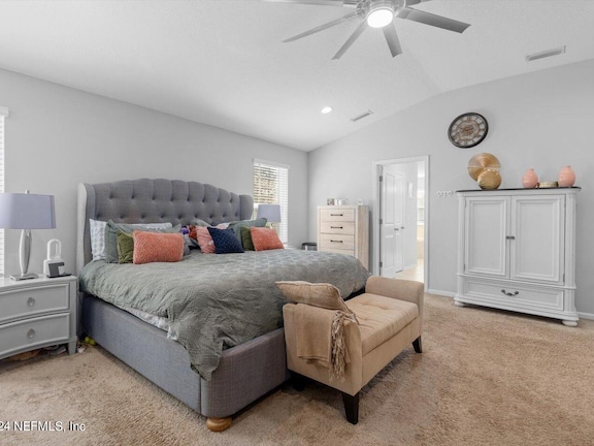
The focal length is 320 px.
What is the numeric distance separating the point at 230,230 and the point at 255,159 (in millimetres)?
1868

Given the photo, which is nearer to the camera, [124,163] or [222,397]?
[222,397]

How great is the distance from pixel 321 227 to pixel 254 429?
13.0 ft

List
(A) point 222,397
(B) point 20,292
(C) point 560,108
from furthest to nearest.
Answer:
(C) point 560,108, (B) point 20,292, (A) point 222,397

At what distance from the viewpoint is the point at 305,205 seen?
603 centimetres

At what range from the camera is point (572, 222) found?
3.24 meters

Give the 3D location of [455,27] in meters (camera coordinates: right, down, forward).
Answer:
(1.09, -1.34, 2.16)

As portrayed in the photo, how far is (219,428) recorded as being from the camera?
5.46 feet

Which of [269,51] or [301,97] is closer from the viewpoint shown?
[269,51]

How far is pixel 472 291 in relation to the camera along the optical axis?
3882mm

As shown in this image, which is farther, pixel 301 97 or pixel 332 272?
pixel 301 97

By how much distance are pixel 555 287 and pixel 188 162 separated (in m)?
4.47

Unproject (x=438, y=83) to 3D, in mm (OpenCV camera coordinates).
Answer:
(1890, -1861, 4191)

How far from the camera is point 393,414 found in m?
1.81

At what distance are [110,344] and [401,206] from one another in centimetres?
532

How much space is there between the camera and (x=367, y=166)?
529cm

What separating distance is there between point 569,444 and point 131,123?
4.35 m

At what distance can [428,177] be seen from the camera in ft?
15.1

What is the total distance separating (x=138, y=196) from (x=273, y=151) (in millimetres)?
2468

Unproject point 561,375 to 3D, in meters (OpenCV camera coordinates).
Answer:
(1.91, 1.10, 2.26)

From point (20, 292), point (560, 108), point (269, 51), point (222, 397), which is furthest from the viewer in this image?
point (560, 108)

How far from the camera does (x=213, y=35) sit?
8.92 feet

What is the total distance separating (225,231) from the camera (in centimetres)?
340
